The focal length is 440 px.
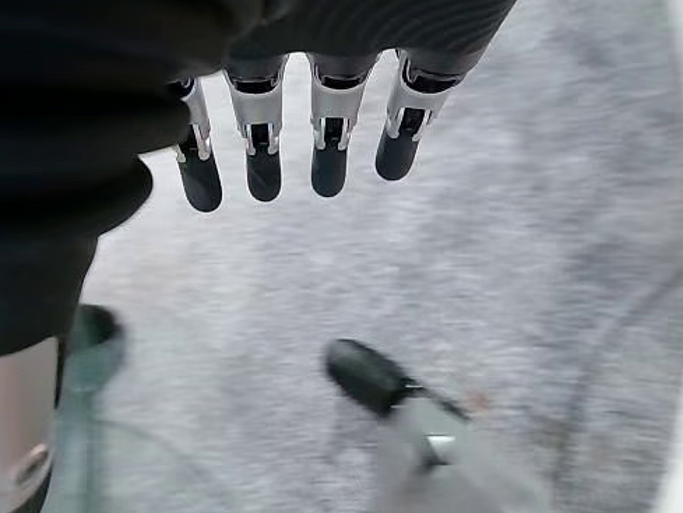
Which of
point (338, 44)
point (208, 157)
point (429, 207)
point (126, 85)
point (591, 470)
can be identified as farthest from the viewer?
point (429, 207)

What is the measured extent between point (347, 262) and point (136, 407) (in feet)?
1.225

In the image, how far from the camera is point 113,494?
0.563 meters

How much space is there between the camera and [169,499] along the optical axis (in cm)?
55.9

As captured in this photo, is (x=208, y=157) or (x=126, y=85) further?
(x=208, y=157)

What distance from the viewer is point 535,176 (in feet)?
2.216

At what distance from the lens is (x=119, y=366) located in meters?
0.617

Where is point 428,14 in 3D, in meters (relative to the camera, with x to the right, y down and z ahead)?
(0.018, -0.050, 0.099)

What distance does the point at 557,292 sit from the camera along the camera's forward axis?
0.620m

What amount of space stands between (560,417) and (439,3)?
1.940 feet

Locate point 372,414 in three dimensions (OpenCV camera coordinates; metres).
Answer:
(0.042, 0.213, 0.588)

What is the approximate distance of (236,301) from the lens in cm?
64.2

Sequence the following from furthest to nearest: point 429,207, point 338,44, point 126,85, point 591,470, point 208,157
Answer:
point 429,207, point 591,470, point 208,157, point 338,44, point 126,85

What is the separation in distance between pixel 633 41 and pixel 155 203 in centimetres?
77.2

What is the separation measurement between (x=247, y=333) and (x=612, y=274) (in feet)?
1.624

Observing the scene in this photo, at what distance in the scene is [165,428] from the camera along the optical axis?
587 millimetres

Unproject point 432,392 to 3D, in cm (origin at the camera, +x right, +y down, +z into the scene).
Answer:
(11.9, 17.9, 58.6)

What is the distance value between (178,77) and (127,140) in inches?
0.54

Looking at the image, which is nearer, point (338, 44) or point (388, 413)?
point (338, 44)

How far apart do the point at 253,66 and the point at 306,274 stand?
541 mm

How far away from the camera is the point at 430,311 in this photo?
624 millimetres

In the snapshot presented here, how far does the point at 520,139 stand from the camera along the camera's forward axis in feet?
2.283

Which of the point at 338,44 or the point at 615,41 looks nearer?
the point at 338,44
